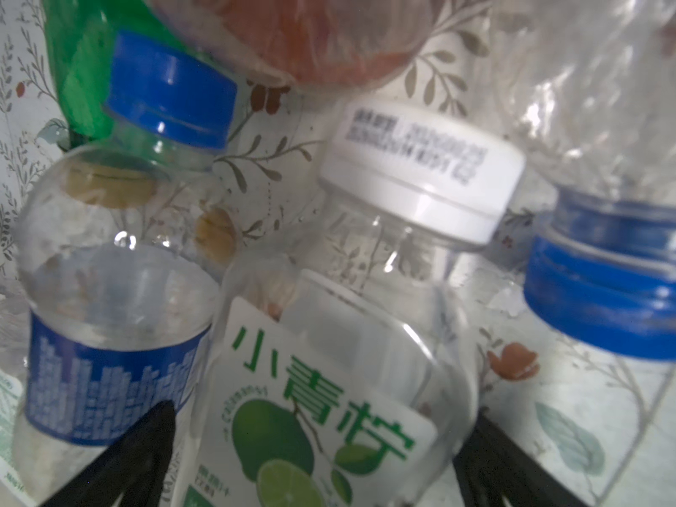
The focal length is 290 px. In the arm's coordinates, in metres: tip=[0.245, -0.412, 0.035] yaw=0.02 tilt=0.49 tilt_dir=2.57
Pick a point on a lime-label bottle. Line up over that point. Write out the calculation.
Lime-label bottle: at (342, 385)
Spot straight below the gripper: (309, 413)
Error right in the image ~ 0.018 m
Error up in the image ~ 0.030 m
Image right, in the arm's axes = (cos(yaw), sin(yaw)) = (cos(0.02), sin(0.02)) = (1.000, 0.020)
Image up, in the arm's axes = (-sin(yaw), cos(yaw)) = (-0.020, 1.000)
Move = error right * image right + error up * image up = 0.018 * (1.000, 0.020) + 0.030 * (-0.020, 1.000) = (0.017, 0.030) m
New position = tip + move = (0.245, -0.412) + (0.017, 0.030) = (0.262, -0.382) m
Length of the move = sqrt(0.017**2 + 0.030**2) = 0.034 m
Lined up to begin with (within 0.02 m)? 0.034 >= 0.02, so no
